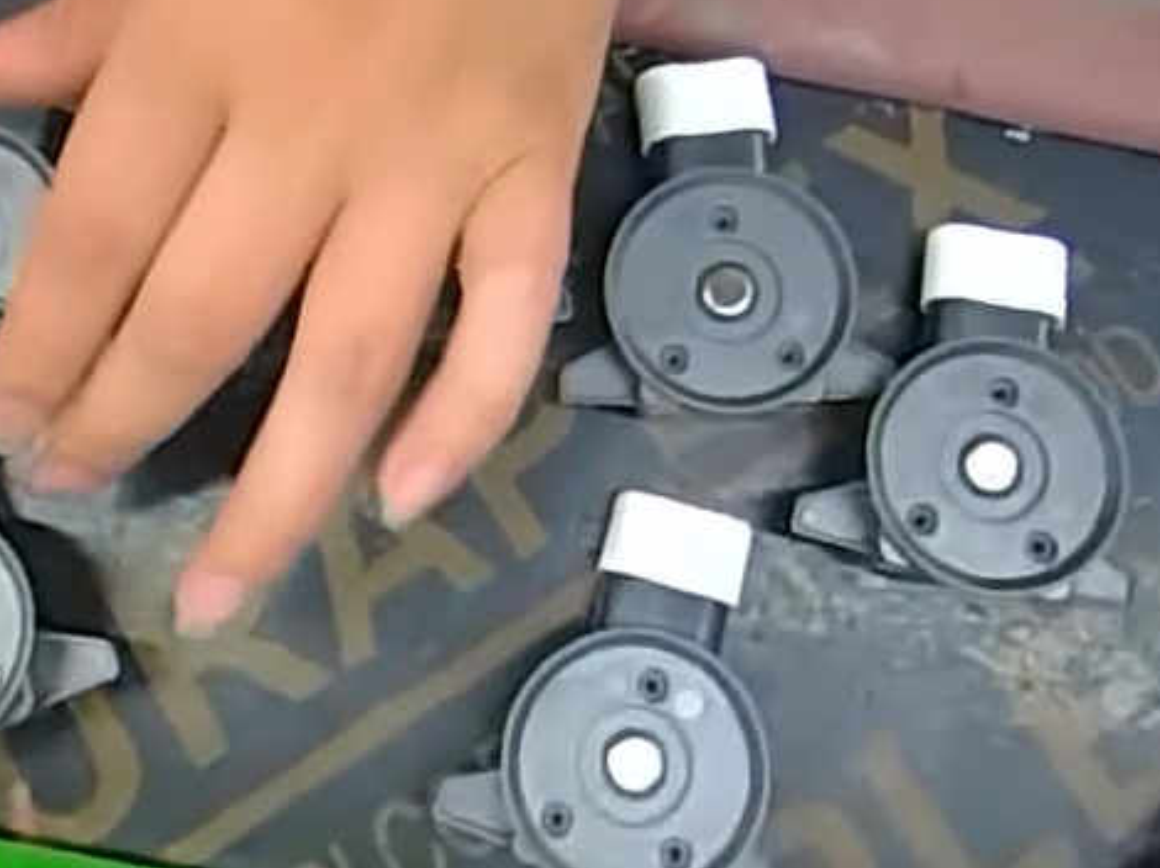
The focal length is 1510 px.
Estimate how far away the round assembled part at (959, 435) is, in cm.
27.4
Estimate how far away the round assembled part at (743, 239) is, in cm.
28.1
